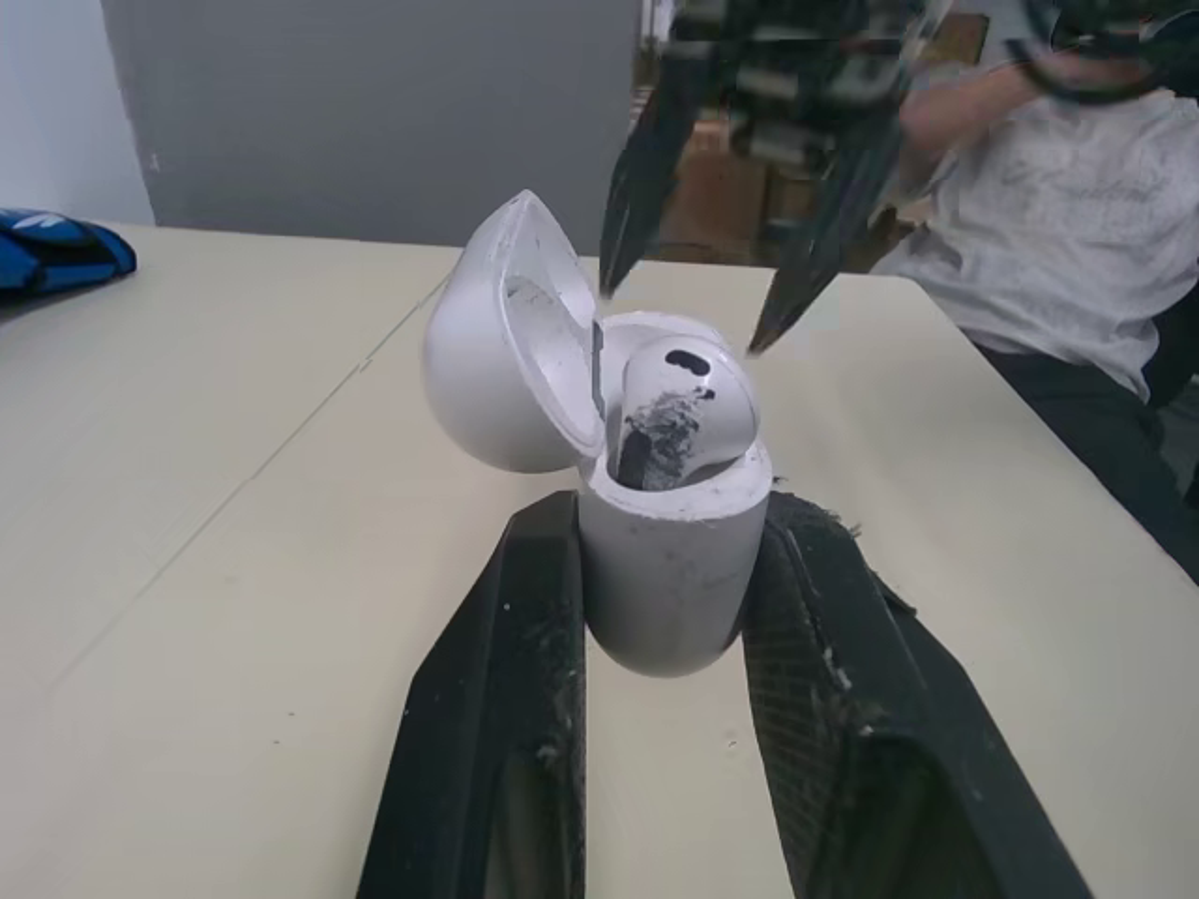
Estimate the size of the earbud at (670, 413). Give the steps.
Real span ≈ 1.3 cm
Edges: (623, 410), (758, 419)
Apparent span = sqrt((758 - 623)^2 + (419 - 410)^2) = 135 px
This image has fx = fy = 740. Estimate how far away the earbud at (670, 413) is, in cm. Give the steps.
Distance = focal length * real span / apparent span = 740 * 1.3 / 135 = 7.1 cm
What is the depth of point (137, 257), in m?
0.59
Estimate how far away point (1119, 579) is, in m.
0.30
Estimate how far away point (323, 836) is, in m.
0.19
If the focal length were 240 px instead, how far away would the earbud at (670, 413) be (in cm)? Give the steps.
Distance = focal length * real span / apparent span = 240 * 1.3 / 135 = 2.3 cm
